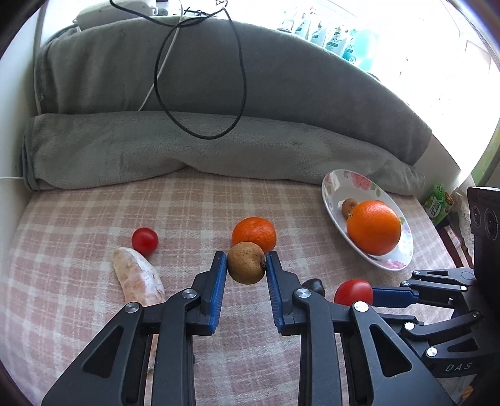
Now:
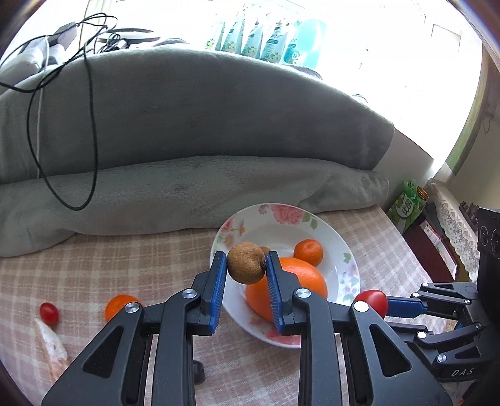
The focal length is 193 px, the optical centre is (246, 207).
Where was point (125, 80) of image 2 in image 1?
[265, 49]
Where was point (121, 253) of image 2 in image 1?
[233, 190]
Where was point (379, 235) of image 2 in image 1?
[416, 219]
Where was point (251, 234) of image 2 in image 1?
[339, 190]
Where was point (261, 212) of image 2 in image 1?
[344, 175]
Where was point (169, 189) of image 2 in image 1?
[288, 141]
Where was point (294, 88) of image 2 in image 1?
[372, 89]
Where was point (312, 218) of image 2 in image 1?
[377, 188]
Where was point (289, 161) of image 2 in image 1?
[361, 143]
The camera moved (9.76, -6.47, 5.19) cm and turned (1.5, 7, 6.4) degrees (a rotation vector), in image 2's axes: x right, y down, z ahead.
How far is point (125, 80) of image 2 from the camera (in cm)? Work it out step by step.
Same point in image 1: (265, 49)
Lens distortion: too large to triangulate
Depth by eye ~ 12.7 cm
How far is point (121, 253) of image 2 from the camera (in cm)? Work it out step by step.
Same point in image 1: (233, 190)
Lens distortion: too large to triangulate
Depth by eye ~ 18.4 cm
